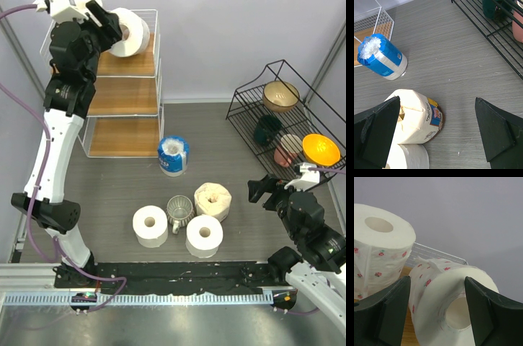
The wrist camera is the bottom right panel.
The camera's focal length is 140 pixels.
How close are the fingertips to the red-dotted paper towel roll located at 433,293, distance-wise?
1.6 cm
